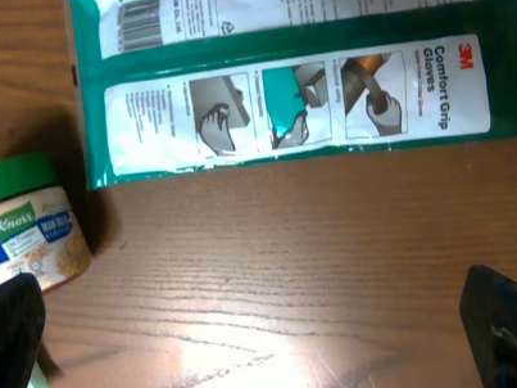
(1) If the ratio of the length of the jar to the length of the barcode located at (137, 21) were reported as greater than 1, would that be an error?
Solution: no
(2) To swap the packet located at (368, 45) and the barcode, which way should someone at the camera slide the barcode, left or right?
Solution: right
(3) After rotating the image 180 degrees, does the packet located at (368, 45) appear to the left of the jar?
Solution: yes
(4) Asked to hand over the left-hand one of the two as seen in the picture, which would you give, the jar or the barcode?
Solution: the jar
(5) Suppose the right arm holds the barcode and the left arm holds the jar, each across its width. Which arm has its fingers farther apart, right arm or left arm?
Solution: left arm
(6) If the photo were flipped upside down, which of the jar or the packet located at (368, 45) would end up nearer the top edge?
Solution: the jar
